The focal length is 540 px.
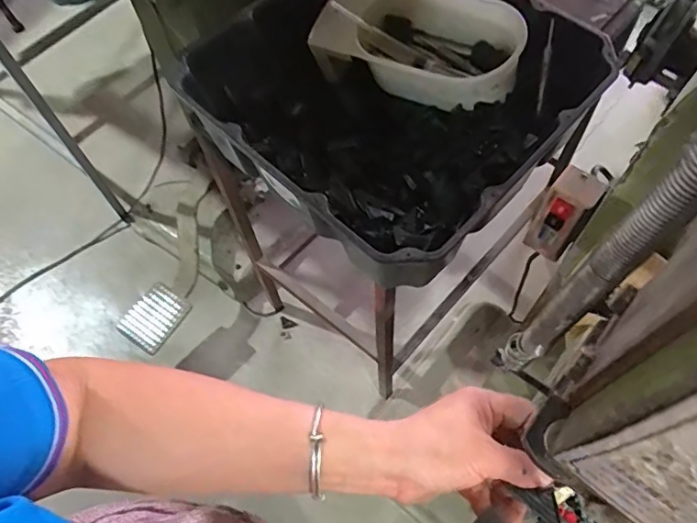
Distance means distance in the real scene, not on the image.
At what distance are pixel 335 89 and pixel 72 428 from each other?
0.642 metres

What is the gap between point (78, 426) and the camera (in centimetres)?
34.1

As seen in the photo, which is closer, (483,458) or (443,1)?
(483,458)

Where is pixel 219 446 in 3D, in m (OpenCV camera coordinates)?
(-0.084, 0.120, 0.354)

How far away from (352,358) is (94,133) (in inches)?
42.55

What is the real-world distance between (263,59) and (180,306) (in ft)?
2.198

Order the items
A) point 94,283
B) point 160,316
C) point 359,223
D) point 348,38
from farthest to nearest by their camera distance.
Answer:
point 94,283 → point 160,316 → point 348,38 → point 359,223

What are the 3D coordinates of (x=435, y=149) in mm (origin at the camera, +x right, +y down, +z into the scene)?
(114, -147, 711)

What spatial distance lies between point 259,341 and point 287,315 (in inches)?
3.99

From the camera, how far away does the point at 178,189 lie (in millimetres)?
1541

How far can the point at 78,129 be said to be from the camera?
1.836m

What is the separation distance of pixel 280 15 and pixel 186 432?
69.6 centimetres

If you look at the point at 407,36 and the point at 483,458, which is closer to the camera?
the point at 483,458

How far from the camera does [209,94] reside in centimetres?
95.6

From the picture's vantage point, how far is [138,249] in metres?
1.549

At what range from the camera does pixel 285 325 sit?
1455mm

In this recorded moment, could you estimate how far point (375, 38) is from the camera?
30.92 inches

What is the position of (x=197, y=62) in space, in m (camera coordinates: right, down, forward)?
(-0.231, -0.306, 0.871)

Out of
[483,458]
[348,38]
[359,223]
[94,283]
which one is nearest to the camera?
[483,458]

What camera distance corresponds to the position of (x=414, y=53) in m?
0.801

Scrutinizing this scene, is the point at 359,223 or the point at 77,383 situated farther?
the point at 359,223

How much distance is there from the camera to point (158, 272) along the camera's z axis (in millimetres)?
1552

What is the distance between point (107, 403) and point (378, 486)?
0.179 m
